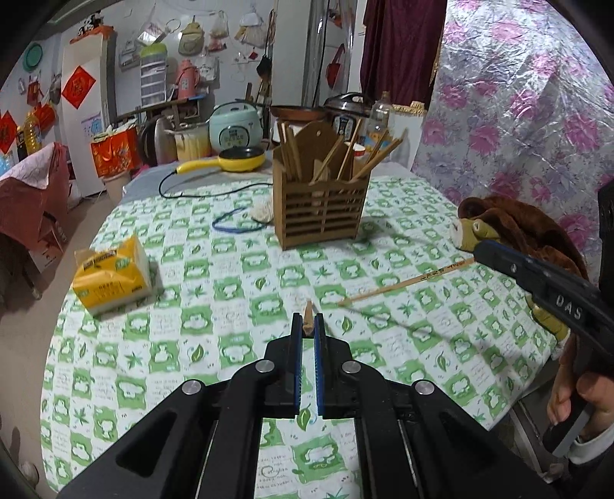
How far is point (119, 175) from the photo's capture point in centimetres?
128.8

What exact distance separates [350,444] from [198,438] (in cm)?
19.8

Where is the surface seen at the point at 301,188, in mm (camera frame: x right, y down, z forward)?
(-10, -105, 327)

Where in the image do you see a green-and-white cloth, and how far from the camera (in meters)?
(214, 306), 0.290 meters

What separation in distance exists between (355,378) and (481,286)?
419mm

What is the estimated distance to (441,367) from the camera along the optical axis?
0.24m

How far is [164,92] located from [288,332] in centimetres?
217.8

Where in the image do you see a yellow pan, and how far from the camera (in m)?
[241,157], 0.628 m

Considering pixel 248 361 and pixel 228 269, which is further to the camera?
pixel 228 269

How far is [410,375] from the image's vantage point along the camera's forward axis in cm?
23.7

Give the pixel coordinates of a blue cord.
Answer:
[235, 230]

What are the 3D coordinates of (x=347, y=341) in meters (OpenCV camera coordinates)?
(0.047, 0.096, 0.272)

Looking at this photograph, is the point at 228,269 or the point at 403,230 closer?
the point at 228,269

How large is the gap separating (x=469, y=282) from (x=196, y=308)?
44.9 cm

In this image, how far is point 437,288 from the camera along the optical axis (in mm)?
345

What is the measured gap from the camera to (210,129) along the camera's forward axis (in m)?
0.76

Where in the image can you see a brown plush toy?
(510,227)

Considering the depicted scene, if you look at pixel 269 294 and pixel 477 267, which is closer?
pixel 269 294

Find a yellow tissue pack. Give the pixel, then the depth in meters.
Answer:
(111, 280), 0.235 meters

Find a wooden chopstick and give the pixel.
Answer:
(308, 310)

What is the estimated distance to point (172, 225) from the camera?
1.362 feet

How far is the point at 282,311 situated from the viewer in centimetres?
29.8

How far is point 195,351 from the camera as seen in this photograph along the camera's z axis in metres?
0.24
